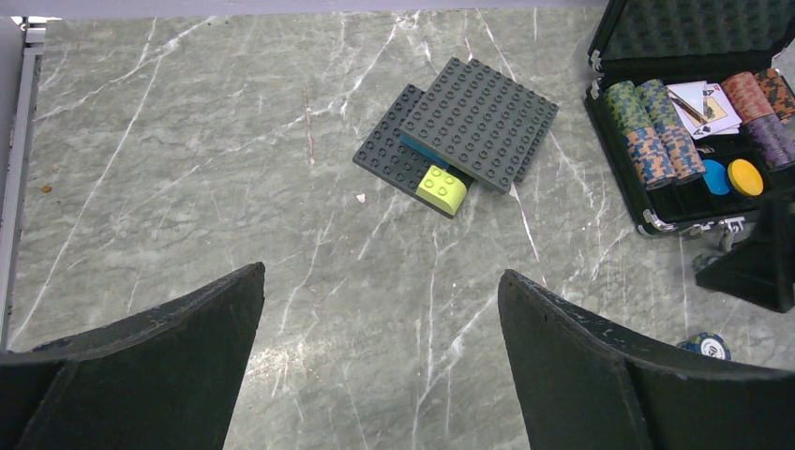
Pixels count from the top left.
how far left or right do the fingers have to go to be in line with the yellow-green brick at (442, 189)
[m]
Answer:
0.053 right
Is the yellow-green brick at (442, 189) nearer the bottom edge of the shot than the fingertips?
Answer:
no
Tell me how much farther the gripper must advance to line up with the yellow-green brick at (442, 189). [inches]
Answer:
8.6
